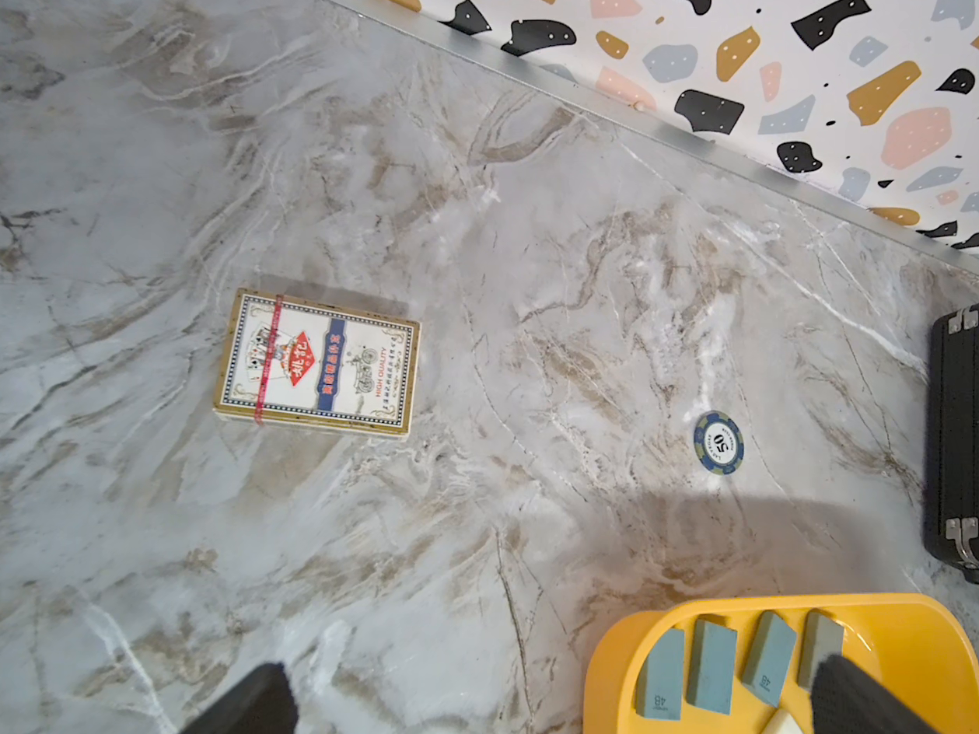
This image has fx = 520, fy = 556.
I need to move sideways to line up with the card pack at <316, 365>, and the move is 117 millimetres to the left.
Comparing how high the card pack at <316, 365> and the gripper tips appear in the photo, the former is higher.
